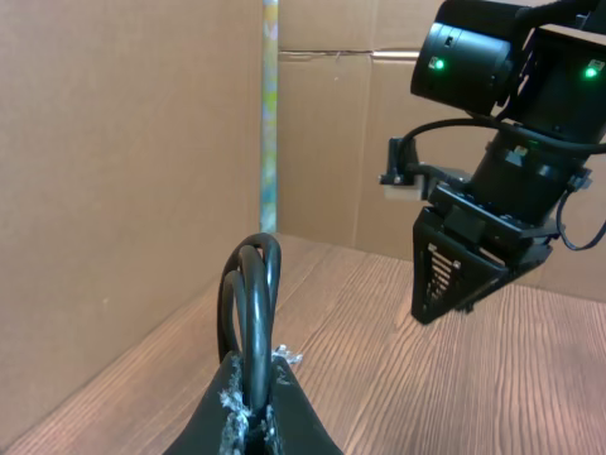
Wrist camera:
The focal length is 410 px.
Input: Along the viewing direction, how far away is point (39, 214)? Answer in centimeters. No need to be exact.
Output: 47 cm
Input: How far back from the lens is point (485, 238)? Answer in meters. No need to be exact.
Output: 0.28 m
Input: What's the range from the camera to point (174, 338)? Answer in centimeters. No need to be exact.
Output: 68 cm
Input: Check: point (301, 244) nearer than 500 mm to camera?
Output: no
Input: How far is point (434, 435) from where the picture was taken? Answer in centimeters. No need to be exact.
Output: 54 cm
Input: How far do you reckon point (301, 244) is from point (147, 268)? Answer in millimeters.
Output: 438 mm
